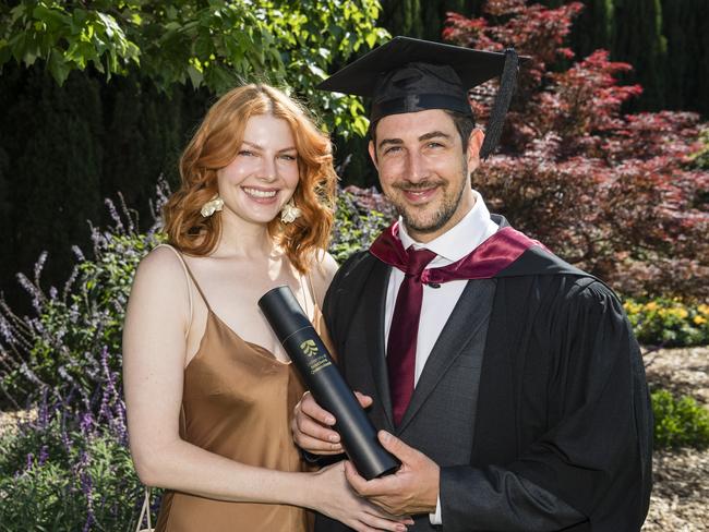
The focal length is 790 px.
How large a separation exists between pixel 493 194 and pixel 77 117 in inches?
149

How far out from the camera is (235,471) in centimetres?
205

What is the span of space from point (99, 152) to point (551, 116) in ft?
13.3

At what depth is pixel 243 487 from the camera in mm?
2037

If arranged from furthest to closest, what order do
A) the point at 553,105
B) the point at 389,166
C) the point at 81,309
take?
the point at 553,105 > the point at 81,309 > the point at 389,166

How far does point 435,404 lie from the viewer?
2.03 meters

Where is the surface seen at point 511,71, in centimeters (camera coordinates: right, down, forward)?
(45, -56, 226)

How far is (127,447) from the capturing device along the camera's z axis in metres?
3.76

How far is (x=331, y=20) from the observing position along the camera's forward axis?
561 cm

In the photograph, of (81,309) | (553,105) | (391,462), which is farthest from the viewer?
(553,105)

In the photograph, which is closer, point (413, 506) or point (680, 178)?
point (413, 506)

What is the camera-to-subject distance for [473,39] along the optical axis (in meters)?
6.89

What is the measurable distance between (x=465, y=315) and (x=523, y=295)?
16 cm

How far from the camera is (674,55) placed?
13945 mm

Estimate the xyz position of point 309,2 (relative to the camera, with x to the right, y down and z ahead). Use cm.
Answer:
(-32, -184, 549)

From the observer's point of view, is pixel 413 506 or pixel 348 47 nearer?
pixel 413 506

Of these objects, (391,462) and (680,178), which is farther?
(680,178)

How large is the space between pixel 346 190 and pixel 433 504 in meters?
4.70

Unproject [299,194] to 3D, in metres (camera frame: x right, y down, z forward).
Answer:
(-0.19, -0.24, 2.66)

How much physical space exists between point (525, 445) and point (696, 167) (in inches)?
411

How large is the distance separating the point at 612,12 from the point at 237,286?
11797mm

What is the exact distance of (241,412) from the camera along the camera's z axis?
7.20 ft

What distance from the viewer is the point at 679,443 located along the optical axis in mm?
5793
